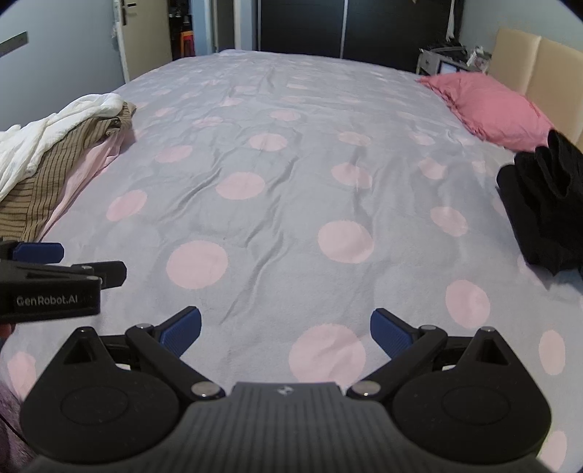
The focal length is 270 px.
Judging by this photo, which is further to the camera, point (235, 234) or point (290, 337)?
point (235, 234)

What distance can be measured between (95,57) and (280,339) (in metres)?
2.24

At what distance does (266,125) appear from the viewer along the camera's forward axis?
54.6 centimetres

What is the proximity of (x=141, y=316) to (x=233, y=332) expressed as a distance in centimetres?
10.2

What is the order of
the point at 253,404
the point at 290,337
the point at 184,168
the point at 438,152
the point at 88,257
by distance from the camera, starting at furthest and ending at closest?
1. the point at 438,152
2. the point at 184,168
3. the point at 88,257
4. the point at 290,337
5. the point at 253,404

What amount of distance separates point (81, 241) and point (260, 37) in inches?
96.81

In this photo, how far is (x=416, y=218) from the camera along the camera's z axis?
14.52 inches

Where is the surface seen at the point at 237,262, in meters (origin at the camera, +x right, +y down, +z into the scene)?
(-0.057, 0.020, 0.304)

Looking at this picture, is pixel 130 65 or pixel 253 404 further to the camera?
pixel 130 65

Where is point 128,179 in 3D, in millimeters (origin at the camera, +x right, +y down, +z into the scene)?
(-277, -115, 409)

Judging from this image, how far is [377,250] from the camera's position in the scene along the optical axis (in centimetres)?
32.5

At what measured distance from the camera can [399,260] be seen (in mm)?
315

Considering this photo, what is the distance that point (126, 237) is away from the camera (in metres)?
0.32

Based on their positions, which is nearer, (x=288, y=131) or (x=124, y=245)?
(x=124, y=245)

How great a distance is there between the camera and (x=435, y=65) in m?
1.27

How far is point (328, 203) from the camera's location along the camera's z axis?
1.242 ft

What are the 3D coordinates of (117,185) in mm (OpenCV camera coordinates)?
(-293, -104, 399)

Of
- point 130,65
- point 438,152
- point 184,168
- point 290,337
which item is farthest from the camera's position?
point 130,65

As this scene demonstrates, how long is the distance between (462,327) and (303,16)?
250.6cm

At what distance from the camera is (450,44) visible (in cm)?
139.9

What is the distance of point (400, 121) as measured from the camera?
62.2 cm

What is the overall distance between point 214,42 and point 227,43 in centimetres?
26.5

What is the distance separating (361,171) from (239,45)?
7.583ft
